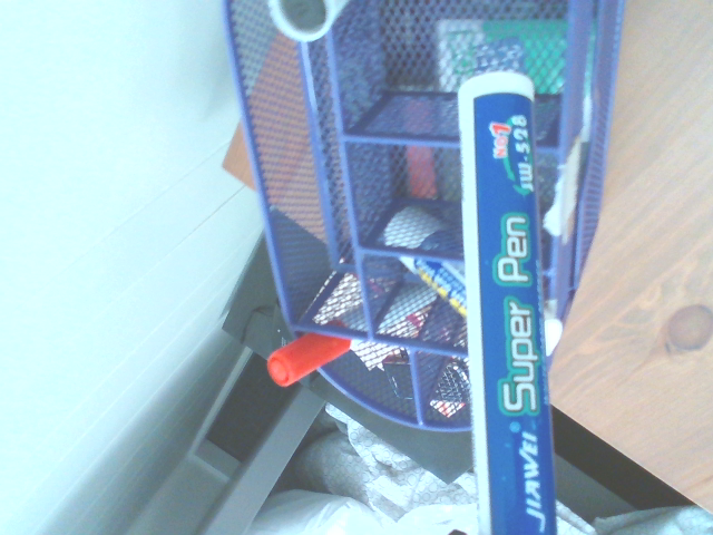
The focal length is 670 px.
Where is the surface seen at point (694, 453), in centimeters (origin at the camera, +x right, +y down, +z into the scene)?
(18.1, 10.3, 36.6)

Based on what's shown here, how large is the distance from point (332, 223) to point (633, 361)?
0.584ft

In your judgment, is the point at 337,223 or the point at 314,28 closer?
the point at 314,28

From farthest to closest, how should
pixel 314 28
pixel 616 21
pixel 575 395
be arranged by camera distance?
pixel 575 395 > pixel 616 21 > pixel 314 28

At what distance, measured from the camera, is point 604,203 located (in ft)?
1.006

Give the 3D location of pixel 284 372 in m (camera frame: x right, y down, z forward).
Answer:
(-0.027, 0.041, 0.250)

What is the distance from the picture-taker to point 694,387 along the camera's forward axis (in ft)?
1.124

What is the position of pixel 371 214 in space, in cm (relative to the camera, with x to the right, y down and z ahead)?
(0.5, -1.8, 25.4)

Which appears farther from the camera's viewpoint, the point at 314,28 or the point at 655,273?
the point at 655,273

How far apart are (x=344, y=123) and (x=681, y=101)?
0.462 ft

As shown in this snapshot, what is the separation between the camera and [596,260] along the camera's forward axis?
1.062 ft

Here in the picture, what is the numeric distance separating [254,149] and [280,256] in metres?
0.045

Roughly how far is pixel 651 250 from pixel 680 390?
0.087m

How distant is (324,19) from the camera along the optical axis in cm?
17.4

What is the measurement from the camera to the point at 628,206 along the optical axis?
30.3 centimetres

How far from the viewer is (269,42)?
227mm

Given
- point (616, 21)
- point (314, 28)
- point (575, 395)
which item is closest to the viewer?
point (314, 28)

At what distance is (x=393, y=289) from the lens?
272 mm

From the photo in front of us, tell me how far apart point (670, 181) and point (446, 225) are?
4.06 inches

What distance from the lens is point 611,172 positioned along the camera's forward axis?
29.7 cm

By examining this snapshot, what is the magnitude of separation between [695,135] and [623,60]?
42mm

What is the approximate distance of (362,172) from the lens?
0.243 meters

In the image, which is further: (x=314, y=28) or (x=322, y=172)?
(x=322, y=172)
